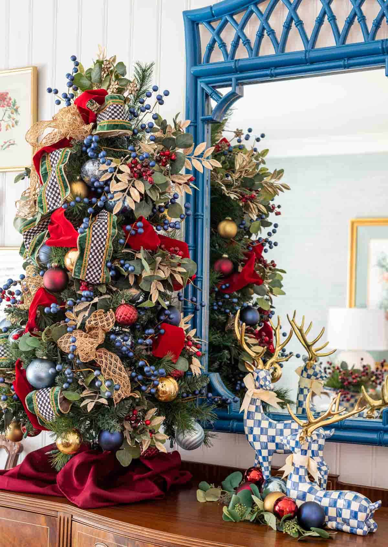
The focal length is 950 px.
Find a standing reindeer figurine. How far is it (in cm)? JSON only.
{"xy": [262, 392], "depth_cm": 233.2}
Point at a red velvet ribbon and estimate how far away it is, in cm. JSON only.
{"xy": [24, 392], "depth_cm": 229.4}
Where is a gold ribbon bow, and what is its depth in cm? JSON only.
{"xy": [60, 131], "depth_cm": 236.1}
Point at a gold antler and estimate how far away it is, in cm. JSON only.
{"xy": [324, 416], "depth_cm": 218.0}
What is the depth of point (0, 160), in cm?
300.7
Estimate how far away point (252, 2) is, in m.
2.567
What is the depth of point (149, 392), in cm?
229.3
